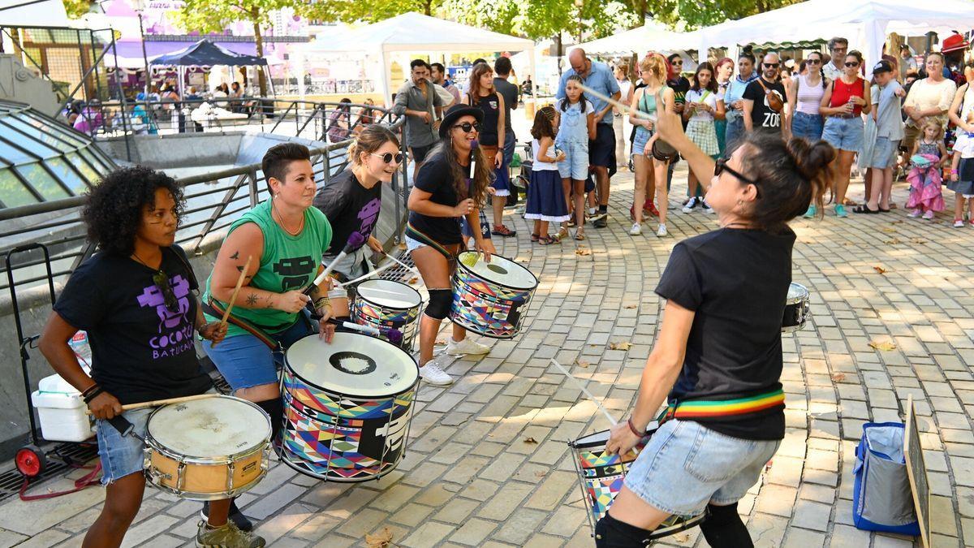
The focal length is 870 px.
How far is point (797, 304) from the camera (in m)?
4.703
